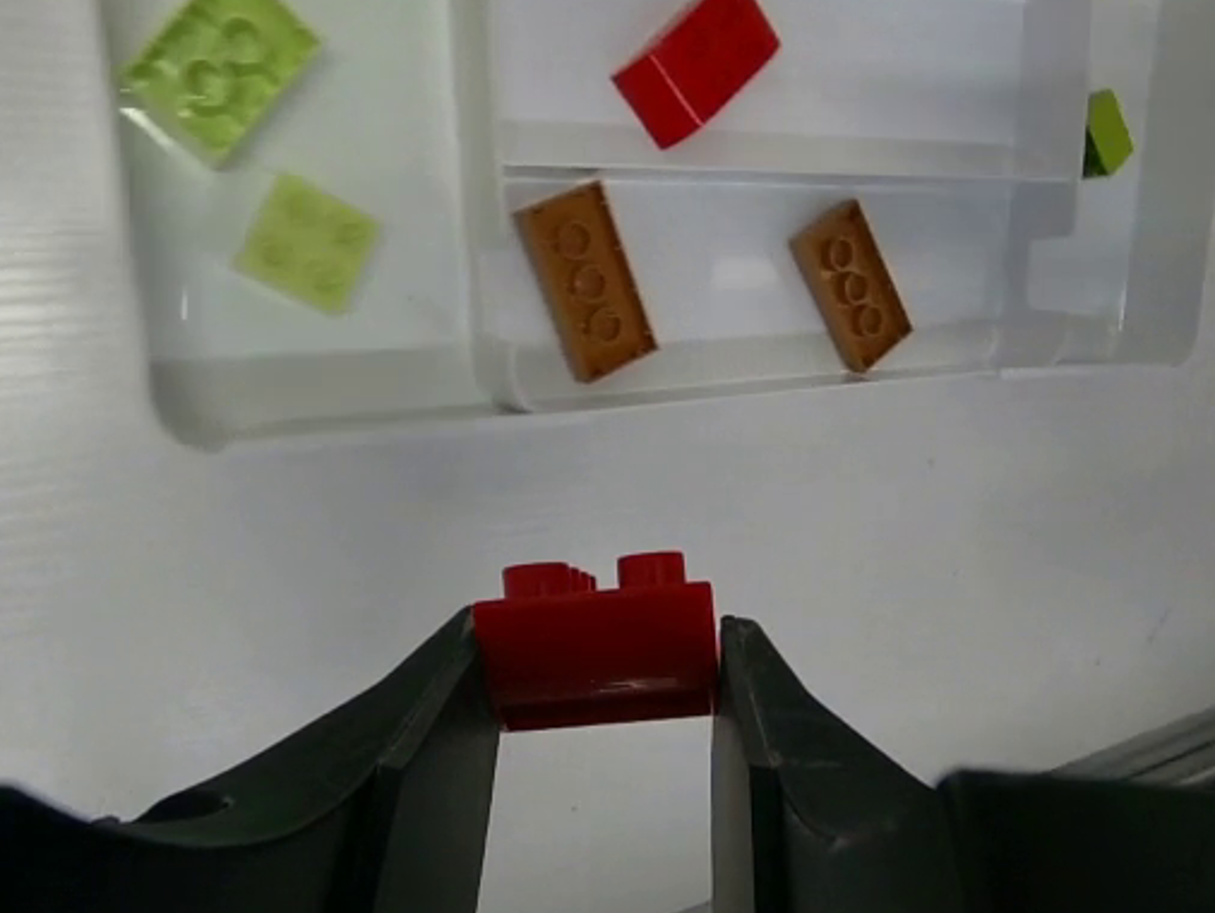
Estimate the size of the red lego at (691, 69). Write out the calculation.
Actual size ≈ 5.9 cm
Endpoints: (642, 116), (760, 7)
Apparent size = sqrt((760 - 642)^2 + (116 - 7)^2) = 161 px
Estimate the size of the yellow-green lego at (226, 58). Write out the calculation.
Actual size ≈ 5.0 cm
Endpoints: (162, 129), (281, 0)
Apparent size = sqrt((281 - 162)^2 + (129 - 0)^2) = 176 px
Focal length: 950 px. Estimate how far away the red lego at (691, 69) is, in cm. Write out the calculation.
Depth = focal length * actual size / apparent size = 950 * 5.9 / 161 = 34.8 cm
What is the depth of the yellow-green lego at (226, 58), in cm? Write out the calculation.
Depth = focal length * actual size / apparent size = 950 * 5.0 / 176 = 27.0 cm
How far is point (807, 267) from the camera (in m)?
0.382
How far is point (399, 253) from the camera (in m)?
0.314
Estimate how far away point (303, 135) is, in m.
0.293
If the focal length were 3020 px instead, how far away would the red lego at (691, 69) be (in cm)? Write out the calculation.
Depth = focal length * actual size / apparent size = 3020 * 5.9 / 161 = 110.7 cm
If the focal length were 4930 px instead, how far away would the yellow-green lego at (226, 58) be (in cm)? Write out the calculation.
Depth = focal length * actual size / apparent size = 4930 * 5.0 / 176 = 140.1 cm
